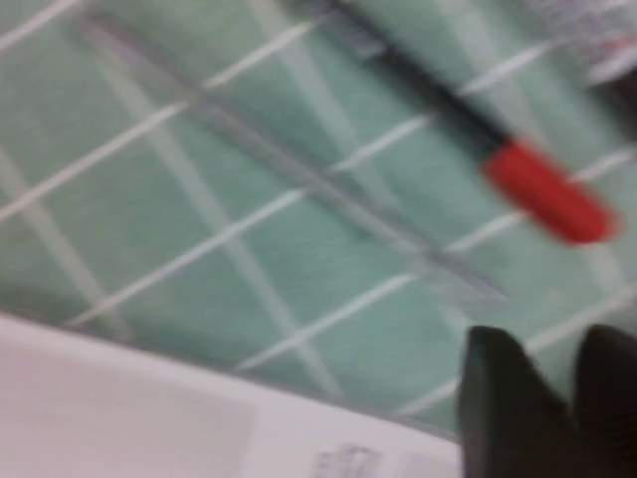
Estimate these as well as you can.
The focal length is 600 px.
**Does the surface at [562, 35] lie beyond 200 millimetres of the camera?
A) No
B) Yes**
A

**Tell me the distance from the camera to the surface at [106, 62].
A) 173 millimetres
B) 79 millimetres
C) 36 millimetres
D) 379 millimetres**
A

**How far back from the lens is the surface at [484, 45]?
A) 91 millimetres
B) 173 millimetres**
B

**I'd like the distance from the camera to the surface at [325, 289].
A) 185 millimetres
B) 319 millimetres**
A

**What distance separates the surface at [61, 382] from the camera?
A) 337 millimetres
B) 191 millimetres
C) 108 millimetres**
B

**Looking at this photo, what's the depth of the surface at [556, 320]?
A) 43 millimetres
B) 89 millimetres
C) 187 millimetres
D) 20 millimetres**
C

